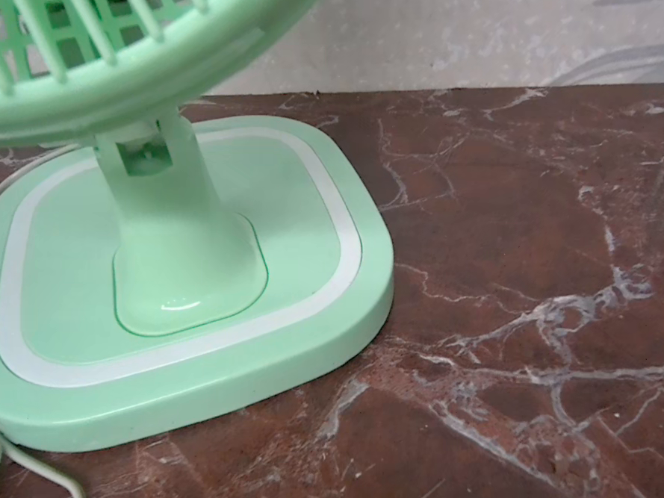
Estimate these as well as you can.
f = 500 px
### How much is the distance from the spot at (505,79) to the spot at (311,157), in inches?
My estimate is 8.8 inches.

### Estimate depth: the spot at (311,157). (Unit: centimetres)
29.6 centimetres, roughly.

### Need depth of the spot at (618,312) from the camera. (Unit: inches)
8.9 inches, roughly.

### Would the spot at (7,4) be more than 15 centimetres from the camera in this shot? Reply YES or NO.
NO

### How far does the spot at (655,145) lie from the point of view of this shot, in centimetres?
It's roughly 32.4 centimetres from the lens.

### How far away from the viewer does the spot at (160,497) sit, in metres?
Depth: 0.183 metres.

